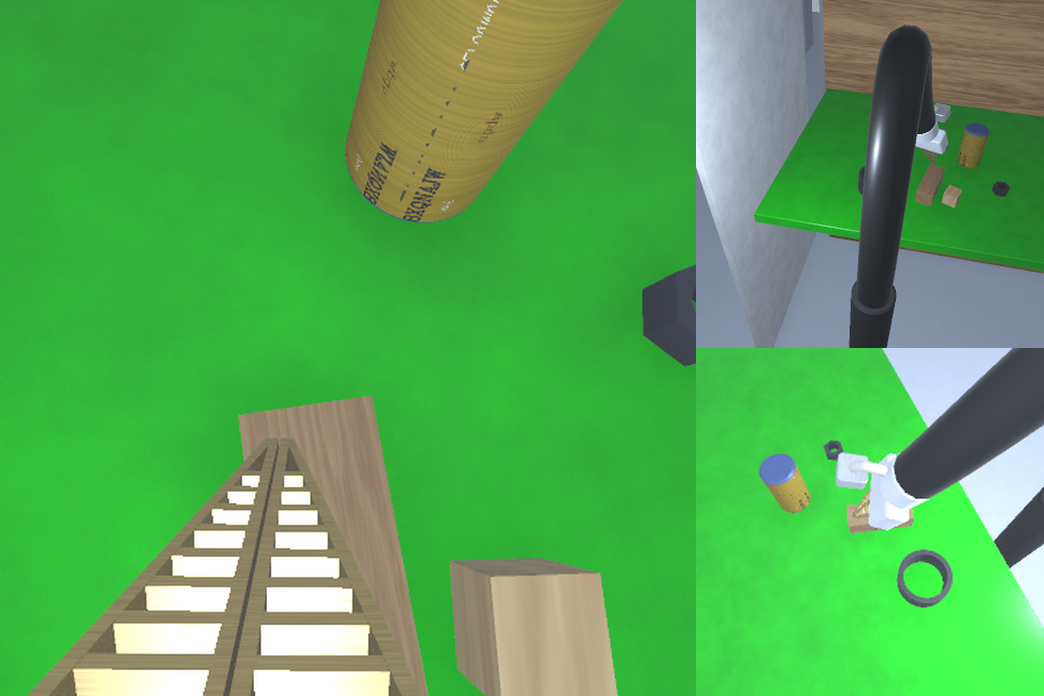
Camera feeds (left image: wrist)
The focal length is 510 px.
Looking from the camera, how much further away is the spot at pixel (620, 455) than the can located at (456, 94) (metres)?
That's about 0.063 m.
Would you say the block located at (530, 629) is behind the spot at pixel (224, 293), depth-wise, from the camera's view? (Y/N)
N
How far from the camera would you say the spot at pixel (383, 190) is (metres)?
The camera is 0.215 m from the spot at pixel (383, 190).
How far does the spot at pixel (650, 8) lie from the point of view of this shot (metres)?
Approximately 0.292 m.
I want to know how far the spot at pixel (383, 190) is from the block located at (530, 629). (in metres)
Straight line: 0.166 m.
